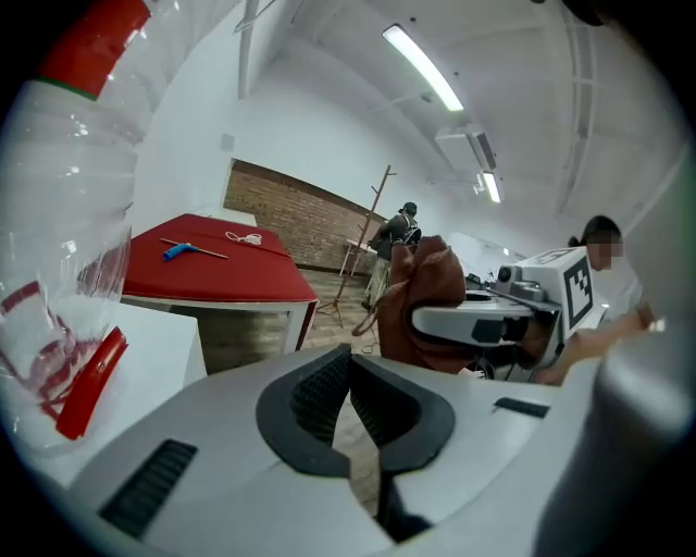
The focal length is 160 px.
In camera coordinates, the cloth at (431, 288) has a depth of 12.0 centimetres.
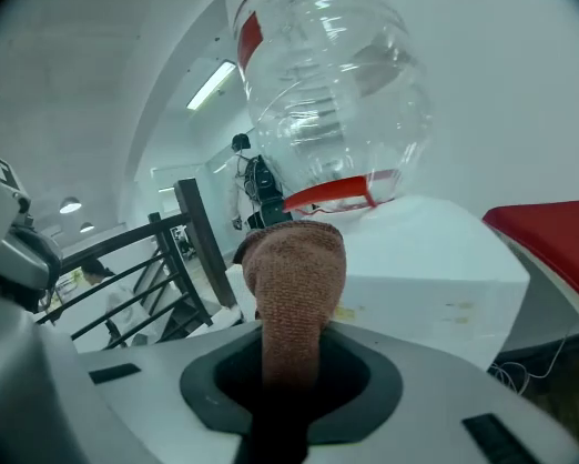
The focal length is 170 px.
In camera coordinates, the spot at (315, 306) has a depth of 7.0 centimetres.
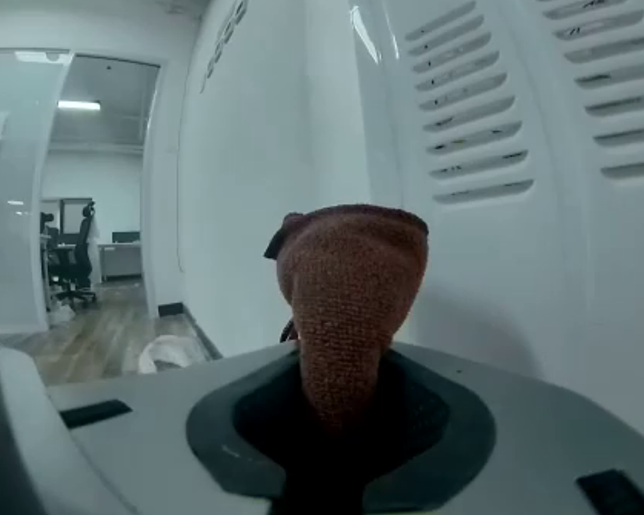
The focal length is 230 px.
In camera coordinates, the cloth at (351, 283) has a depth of 7.2 centimetres.
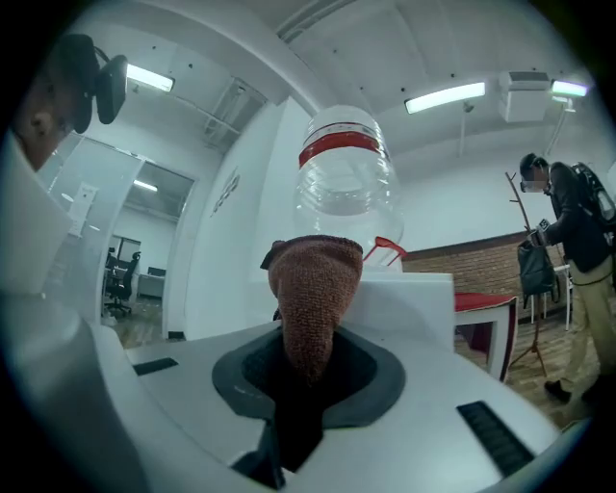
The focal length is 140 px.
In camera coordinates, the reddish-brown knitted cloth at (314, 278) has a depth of 7.3 centimetres.
